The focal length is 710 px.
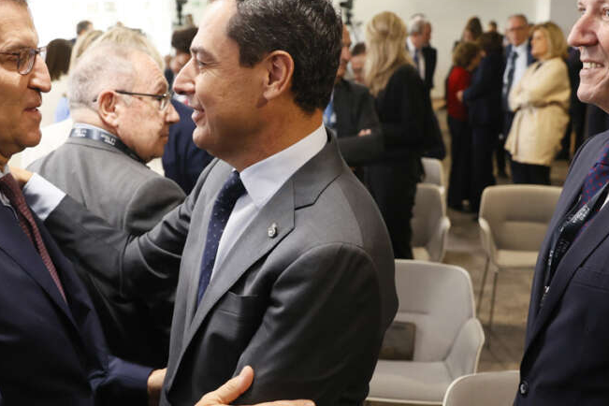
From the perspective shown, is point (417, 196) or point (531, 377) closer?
point (531, 377)

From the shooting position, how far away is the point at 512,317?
5.03 meters

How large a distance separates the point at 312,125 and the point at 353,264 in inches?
13.1

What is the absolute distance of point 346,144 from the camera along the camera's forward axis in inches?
165

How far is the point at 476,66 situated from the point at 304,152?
7.55 m

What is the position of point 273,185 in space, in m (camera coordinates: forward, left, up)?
(1.33, 0.06, 0.03)

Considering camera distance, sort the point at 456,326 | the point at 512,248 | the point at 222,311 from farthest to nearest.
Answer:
the point at 512,248 → the point at 456,326 → the point at 222,311

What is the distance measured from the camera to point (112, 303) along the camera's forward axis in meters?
1.92

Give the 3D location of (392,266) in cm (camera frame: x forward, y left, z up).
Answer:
(126, -16, -11)

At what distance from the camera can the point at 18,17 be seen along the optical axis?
1297 millimetres

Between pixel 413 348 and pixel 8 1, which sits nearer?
pixel 8 1

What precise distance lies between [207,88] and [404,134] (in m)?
3.31

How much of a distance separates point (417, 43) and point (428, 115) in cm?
340

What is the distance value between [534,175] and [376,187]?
247cm

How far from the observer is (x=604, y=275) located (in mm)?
1200

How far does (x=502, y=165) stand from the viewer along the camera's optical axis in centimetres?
1002

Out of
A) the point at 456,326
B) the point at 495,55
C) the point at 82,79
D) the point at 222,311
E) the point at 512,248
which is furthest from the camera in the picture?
the point at 495,55

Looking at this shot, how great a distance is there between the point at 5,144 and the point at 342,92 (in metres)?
3.24

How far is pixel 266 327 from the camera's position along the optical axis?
1139mm

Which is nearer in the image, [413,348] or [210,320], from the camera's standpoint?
[210,320]

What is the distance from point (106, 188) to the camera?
195 centimetres

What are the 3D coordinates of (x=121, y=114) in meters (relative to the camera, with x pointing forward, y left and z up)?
(2.10, 0.54, 0.26)

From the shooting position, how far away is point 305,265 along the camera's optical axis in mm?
1116
